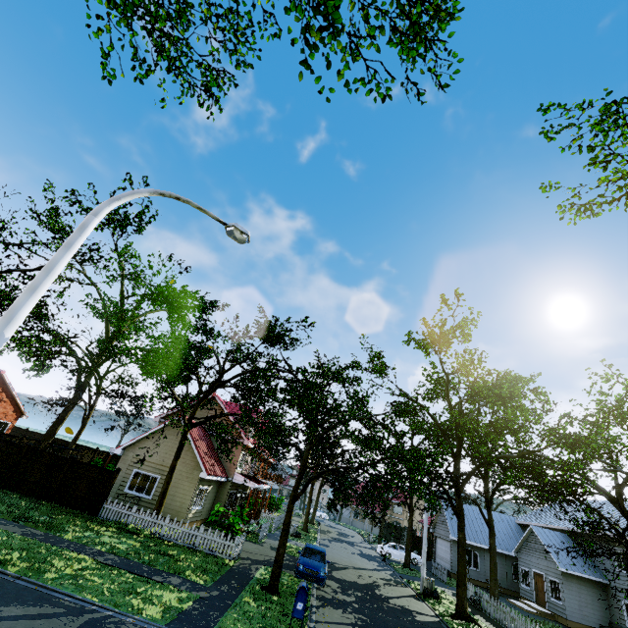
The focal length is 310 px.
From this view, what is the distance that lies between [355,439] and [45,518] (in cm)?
1880

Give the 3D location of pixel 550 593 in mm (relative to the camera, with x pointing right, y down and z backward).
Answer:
(18171, 21407, -24078)

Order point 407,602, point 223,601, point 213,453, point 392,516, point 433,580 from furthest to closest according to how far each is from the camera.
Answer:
point 392,516 > point 213,453 > point 433,580 > point 407,602 > point 223,601

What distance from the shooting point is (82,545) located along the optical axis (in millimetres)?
13117

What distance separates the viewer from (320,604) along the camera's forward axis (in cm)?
1411

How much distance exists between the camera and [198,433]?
24844 millimetres

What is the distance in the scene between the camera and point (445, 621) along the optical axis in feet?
54.6

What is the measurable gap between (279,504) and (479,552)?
2586cm

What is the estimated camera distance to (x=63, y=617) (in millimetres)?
8086

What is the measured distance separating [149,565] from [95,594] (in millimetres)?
3625

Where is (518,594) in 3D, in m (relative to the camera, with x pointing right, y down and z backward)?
(18.96, 25.96, -29.09)

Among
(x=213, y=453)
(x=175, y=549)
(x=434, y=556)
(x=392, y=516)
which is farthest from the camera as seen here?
(x=392, y=516)

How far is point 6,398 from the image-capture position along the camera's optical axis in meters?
31.4

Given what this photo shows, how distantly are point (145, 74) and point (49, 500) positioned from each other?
2267cm

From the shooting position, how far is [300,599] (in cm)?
1091

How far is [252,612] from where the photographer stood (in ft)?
37.0

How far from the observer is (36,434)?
38.6 meters

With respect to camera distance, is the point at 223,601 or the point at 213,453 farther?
the point at 213,453

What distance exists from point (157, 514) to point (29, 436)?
33.0m

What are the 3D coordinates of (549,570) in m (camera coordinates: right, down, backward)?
(18.46, 20.07, -24.56)

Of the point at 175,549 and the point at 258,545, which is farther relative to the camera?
the point at 258,545

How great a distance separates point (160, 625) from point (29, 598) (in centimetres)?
358

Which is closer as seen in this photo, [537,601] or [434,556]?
[537,601]
